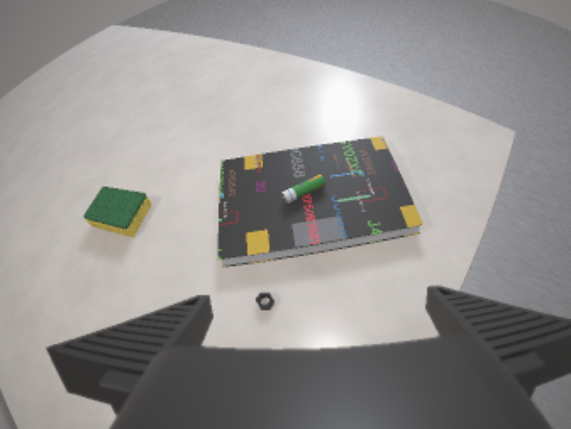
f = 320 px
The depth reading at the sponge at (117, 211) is 387 millimeters.
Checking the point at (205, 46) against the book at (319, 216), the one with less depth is the book at (319, 216).
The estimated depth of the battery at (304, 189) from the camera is 361 millimeters.
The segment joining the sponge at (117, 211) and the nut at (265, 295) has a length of 226 millimeters.
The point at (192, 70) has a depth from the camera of 654 millimeters.
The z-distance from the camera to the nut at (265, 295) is 317 millimeters.
